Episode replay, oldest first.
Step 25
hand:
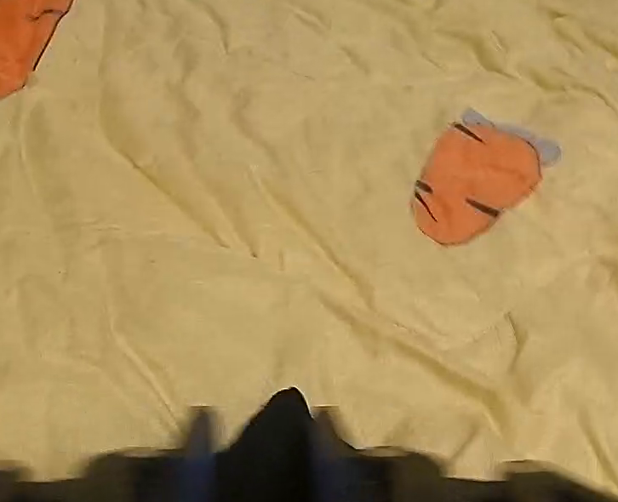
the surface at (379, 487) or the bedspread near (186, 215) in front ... the surface at (379, 487)
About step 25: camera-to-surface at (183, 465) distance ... 9.7 cm
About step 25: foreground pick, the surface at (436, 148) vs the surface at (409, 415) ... the surface at (409, 415)
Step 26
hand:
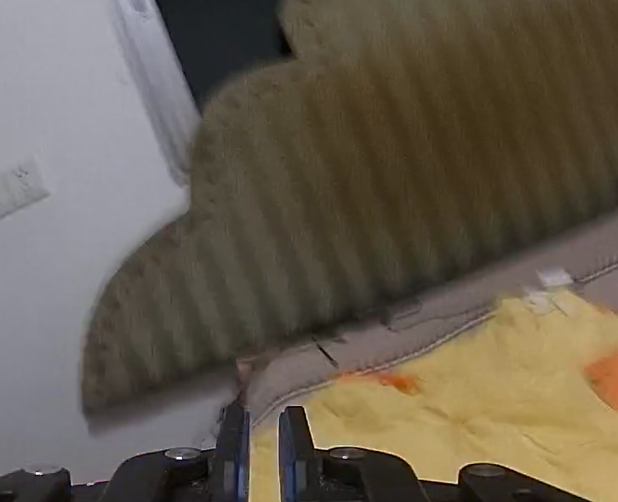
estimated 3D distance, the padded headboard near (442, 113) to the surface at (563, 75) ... 30.0 cm
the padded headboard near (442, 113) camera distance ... 125.3 cm
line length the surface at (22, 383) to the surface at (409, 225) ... 91.9 cm
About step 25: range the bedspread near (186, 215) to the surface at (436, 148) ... 10.1 cm
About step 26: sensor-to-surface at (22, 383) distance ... 129.8 cm
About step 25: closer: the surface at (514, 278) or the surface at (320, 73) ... the surface at (514, 278)
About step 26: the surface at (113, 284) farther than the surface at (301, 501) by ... 117.0 cm
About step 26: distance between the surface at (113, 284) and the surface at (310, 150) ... 49.0 cm
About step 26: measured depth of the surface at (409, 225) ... 127.4 cm
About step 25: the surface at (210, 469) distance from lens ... 10.1 cm
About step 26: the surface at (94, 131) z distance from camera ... 128.1 cm
